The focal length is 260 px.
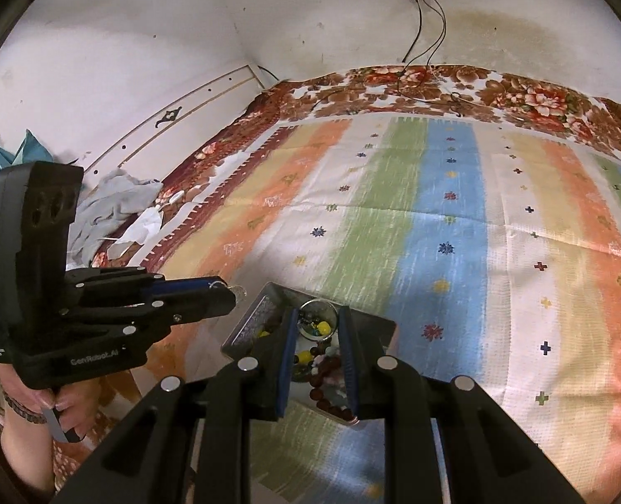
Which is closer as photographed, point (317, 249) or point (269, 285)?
point (269, 285)

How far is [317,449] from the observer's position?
19.0cm

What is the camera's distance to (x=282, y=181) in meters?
0.524

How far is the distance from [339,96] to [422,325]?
88.5 centimetres

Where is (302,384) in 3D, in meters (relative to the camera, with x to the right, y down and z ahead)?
(-0.009, 0.137, 0.238)

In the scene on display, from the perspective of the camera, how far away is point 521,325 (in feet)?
0.640

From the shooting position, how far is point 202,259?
41.9cm

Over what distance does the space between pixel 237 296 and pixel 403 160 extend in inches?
17.25

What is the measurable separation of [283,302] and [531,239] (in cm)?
35.1

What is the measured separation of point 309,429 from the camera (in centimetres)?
20.5

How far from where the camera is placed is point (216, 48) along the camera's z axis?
910 mm

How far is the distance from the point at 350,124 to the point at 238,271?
0.526 metres

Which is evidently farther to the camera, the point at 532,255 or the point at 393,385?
the point at 532,255

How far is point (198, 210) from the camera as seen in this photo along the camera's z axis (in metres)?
0.553

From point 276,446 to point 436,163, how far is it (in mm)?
515

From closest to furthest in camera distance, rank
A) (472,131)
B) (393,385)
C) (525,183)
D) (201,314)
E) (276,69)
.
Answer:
(393,385) < (201,314) < (525,183) < (472,131) < (276,69)

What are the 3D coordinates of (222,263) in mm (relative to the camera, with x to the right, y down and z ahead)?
(-142, 19, 394)

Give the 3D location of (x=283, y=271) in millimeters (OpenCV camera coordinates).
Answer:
(-37, 27, 352)

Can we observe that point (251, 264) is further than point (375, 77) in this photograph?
No

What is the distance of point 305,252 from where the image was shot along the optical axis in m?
0.366

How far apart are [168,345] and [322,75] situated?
49.93 inches

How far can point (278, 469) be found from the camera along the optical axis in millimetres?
183

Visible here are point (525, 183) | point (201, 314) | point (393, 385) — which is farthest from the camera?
point (525, 183)
